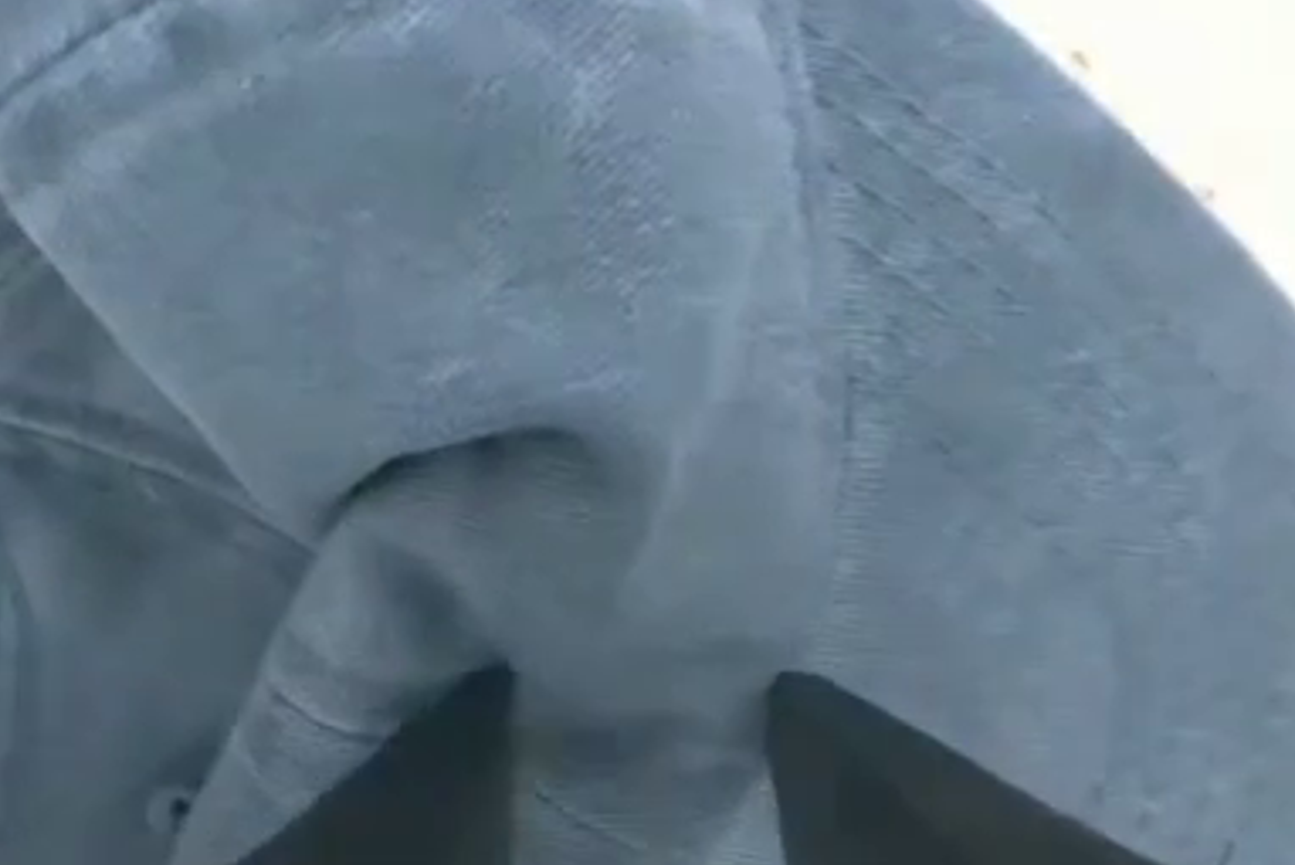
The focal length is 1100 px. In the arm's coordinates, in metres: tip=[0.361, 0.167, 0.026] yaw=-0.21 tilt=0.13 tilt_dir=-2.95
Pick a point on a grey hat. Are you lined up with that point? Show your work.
Grey hat: at (537, 290)
Going straight down, the gripper lands at: (665, 689)
Error right in the image ≈ -0.014 m
Error up in the image ≈ 0.040 m
Image right, in the arm's axes = (cos(yaw), sin(yaw)) = (cos(-0.21), sin(-0.21)) = (0.978, -0.208)
Image up, in the arm's axes = (-sin(yaw), cos(yaw)) = (0.208, 0.978)
Move = error right · image right + error up · image up = -0.014 · (0.978, -0.208) + 0.040 · (0.208, 0.978) = (-0.005, 0.042) m
New position = tip + move = (0.361, 0.167) + (-0.005, 0.042) = (0.356, 0.209) m
Length of the move = √((-0.005)² + 0.042²) = 0.042 m
Lined up (within 0.02 m)? 0.042 ≥ 0.02, so no
